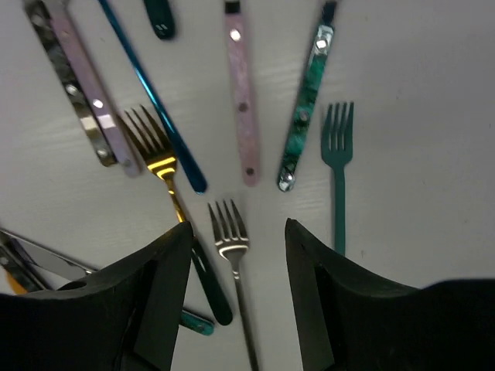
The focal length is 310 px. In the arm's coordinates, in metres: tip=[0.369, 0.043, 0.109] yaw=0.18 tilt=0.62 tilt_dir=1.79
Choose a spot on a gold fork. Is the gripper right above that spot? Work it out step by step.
Gold fork: pixel (155, 148)
Going straight down, the gripper lands at: (246, 184)
Error right in the picture ≈ -0.066 m
Error up in the picture ≈ 0.029 m
Picture right, in the arm's axes = (cos(yaw), sin(yaw)) = (cos(0.18), sin(0.18)) = (0.984, 0.179)
Picture up, in the arm's axes = (-sin(yaw), cos(yaw)) = (-0.179, 0.984)
Move = error right * picture right + error up * picture up = -0.066 * (0.984, 0.179) + 0.029 * (-0.179, 0.984) = (-0.070, 0.017) m
New position = tip + move = (0.369, 0.043) + (-0.070, 0.017) = (0.299, 0.060) m
Length of the move = sqrt((-0.070)^2 + 0.017^2) = 0.072 m
Lined up (within 0.02 m)? 0.072 >= 0.02, so no
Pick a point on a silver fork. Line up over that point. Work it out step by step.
Silver fork: pixel (230, 236)
Going straight down, the gripper lands at: (246, 184)
Error right in the picture ≈ -0.014 m
Error up in the picture ≈ -0.042 m
Picture right, in the arm's axes = (cos(yaw), sin(yaw)) = (cos(0.18), sin(0.18)) = (0.984, 0.179)
Picture up, in the arm's axes = (-sin(yaw), cos(yaw)) = (-0.179, 0.984)
Move = error right * picture right + error up * picture up = -0.014 * (0.984, 0.179) + (-0.042) * (-0.179, 0.984) = (-0.006, -0.044) m
New position = tip + move = (0.369, 0.043) + (-0.006, -0.044) = (0.363, -0.001) m
Length of the move = sqrt((-0.006)^2 + (-0.044)^2) = 0.044 m
Lined up before moving (within 0.02 m)? 0.044 >= 0.02, so no
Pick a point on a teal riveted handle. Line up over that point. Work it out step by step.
Teal riveted handle: pixel (160, 15)
Going straight down, the gripper lands at: (246, 184)
Error right in the picture ≈ -0.053 m
Error up in the picture ≈ 0.115 m
Picture right, in the arm's axes = (cos(yaw), sin(yaw)) = (cos(0.18), sin(0.18)) = (0.984, 0.179)
Picture up, in the arm's axes = (-sin(yaw), cos(yaw)) = (-0.179, 0.984)
Move = error right * picture right + error up * picture up = -0.053 * (0.984, 0.179) + 0.115 * (-0.179, 0.984) = (-0.073, 0.104) m
New position = tip + move = (0.369, 0.043) + (-0.073, 0.104) = (0.296, 0.147) m
Length of the move = sqrt((-0.073)^2 + 0.104^2) = 0.127 m
Lined up before moving (within 0.02 m)? 0.127 >= 0.02, so no
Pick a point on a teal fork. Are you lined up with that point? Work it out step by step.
Teal fork: pixel (337, 127)
Going straight down, the gripper lands at: (246, 184)
Error right in the picture ≈ 0.067 m
Error up in the picture ≈ 0.043 m
Picture right, in the arm's axes = (cos(yaw), sin(yaw)) = (cos(0.18), sin(0.18)) = (0.984, 0.179)
Picture up, in the arm's axes = (-sin(yaw), cos(yaw)) = (-0.179, 0.984)
Move = error right * picture right + error up * picture up = 0.067 * (0.984, 0.179) + 0.043 * (-0.179, 0.984) = (0.058, 0.054) m
New position = tip + move = (0.369, 0.043) + (0.058, 0.054) = (0.427, 0.097) m
Length of the move = sqrt(0.058^2 + 0.054^2) = 0.079 m
Lined up (within 0.02 m)? 0.079 >= 0.02, so no
